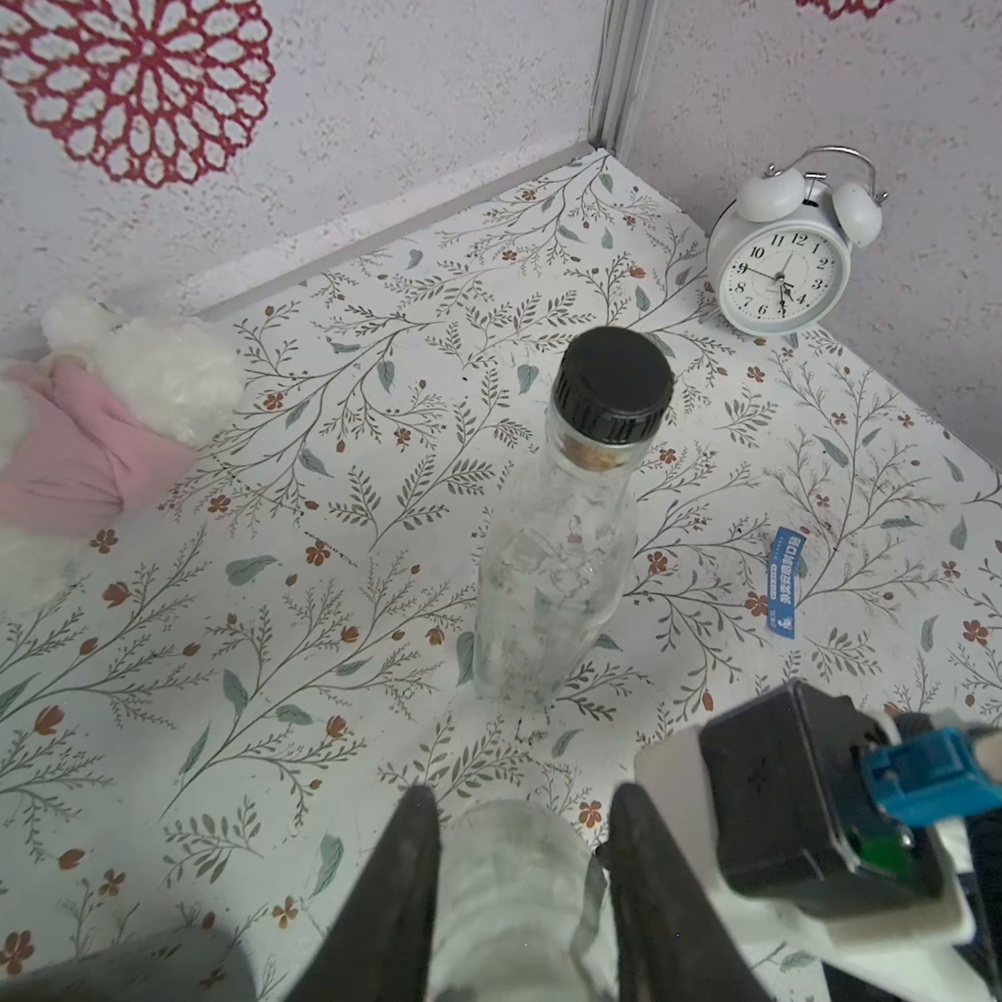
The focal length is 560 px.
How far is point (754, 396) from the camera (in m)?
0.484
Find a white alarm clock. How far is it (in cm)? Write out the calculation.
Pixel: (791, 227)
Endpoints: (733, 202), (850, 271)
Span in pixels = √((850 - 733)² + (271 - 202)²) = 136 px
Real span ≈ 11.2 cm
Depth = focal length × real span / span in pixels = 560 × 11.2 / 136 = 46.1 cm
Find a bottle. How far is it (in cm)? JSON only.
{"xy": [558, 551], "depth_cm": 19.1}
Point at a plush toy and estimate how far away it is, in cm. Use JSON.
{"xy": [1, 461], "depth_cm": 27.2}
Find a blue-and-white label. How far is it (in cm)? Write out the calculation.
Pixel: (786, 544)
Endpoints: (778, 632), (789, 529)
Span in pixels = √((789 - 778)² + (632 - 529)²) = 104 px
Real span ≈ 7.6 cm
Depth = focal length × real span / span in pixels = 560 × 7.6 / 104 = 40.9 cm
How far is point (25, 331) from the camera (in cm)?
42.8
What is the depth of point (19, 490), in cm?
29.0
